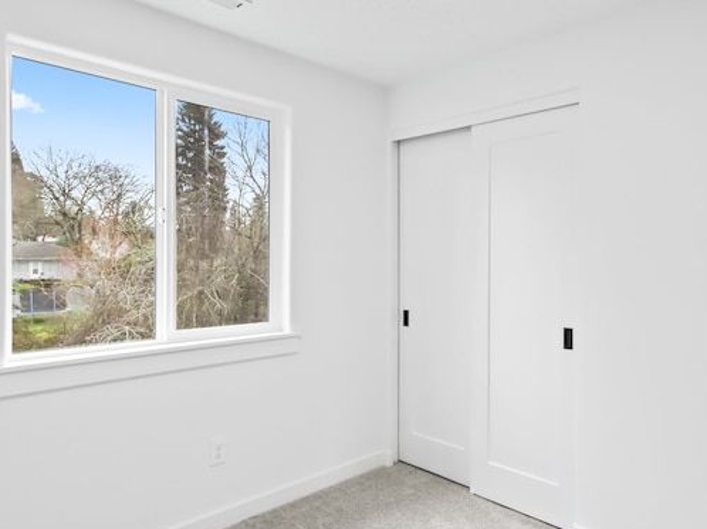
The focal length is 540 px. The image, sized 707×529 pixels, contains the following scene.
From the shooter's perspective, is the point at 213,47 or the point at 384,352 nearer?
the point at 213,47

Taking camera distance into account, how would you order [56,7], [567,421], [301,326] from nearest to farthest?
[56,7]
[567,421]
[301,326]

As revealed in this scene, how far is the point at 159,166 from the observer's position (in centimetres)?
256

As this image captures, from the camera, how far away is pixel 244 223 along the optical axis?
9.51 ft

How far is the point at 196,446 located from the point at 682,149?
2490 millimetres

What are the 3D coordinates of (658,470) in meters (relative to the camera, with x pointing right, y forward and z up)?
(1.26, 2.17, -0.85)

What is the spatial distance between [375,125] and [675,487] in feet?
8.05

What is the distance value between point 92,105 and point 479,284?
6.78 feet

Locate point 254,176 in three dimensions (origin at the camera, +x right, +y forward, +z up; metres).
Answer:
(-0.53, 2.92, 0.48)

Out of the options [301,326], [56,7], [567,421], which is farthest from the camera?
[301,326]

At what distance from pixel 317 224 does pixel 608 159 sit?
1557 mm

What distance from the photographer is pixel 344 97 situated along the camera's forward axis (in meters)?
3.18

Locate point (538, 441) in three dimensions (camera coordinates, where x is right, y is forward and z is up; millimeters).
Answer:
(935, 2675, -892)

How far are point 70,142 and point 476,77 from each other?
2.02 meters

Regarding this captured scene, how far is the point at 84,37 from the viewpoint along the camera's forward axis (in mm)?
2229

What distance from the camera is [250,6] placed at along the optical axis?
7.65ft

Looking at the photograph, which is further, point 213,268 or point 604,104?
point 213,268

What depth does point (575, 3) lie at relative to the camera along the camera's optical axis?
86.8 inches

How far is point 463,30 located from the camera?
2.50 m

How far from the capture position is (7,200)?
2.09 m

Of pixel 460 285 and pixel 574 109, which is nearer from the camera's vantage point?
pixel 574 109

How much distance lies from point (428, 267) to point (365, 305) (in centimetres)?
45

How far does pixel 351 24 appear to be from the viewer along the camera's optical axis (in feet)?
8.15
